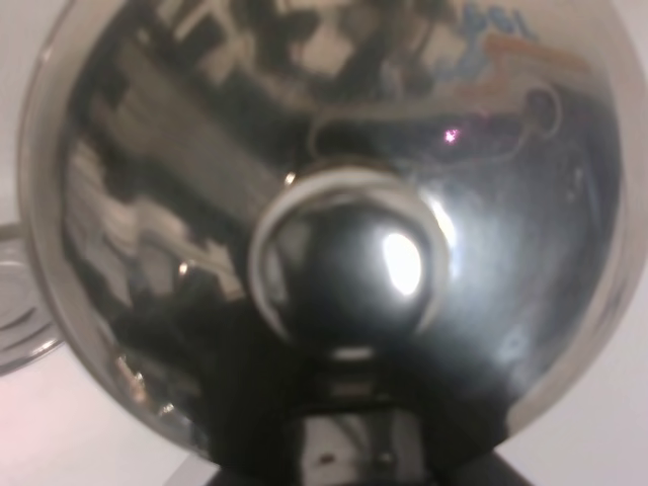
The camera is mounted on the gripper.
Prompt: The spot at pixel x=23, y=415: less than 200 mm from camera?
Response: nope

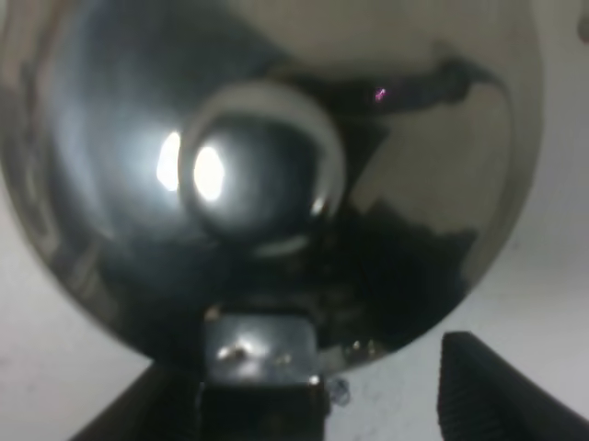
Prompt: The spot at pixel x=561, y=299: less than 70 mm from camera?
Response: nope

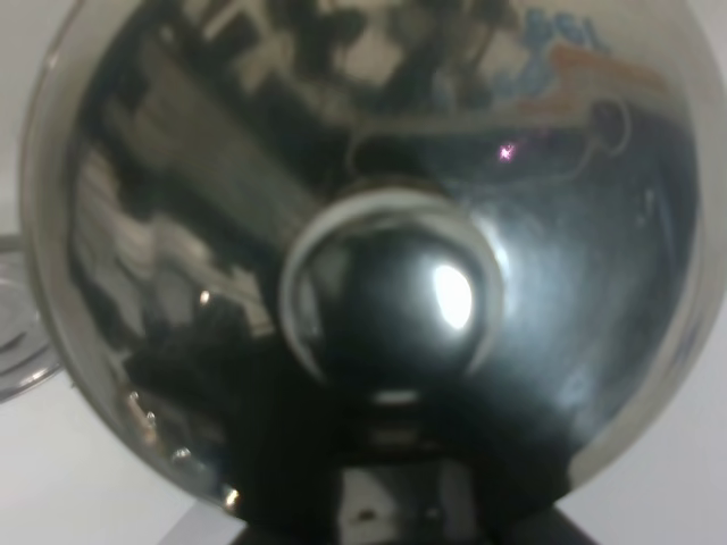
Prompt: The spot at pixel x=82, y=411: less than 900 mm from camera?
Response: yep

